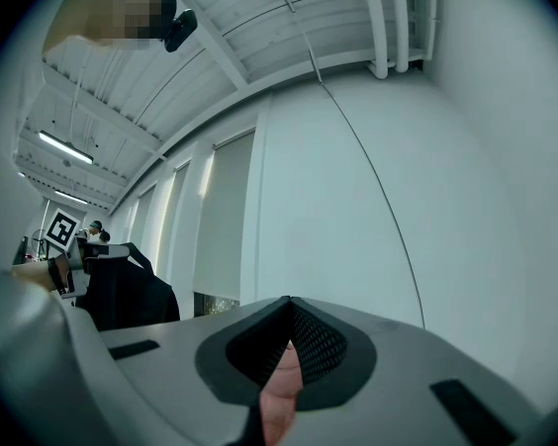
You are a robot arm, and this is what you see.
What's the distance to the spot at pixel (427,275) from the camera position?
40 centimeters
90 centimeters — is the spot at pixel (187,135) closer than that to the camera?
Nope
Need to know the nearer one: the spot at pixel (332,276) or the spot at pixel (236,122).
The spot at pixel (332,276)
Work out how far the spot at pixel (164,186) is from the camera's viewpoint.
196 centimeters
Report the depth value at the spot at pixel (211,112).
136 centimeters
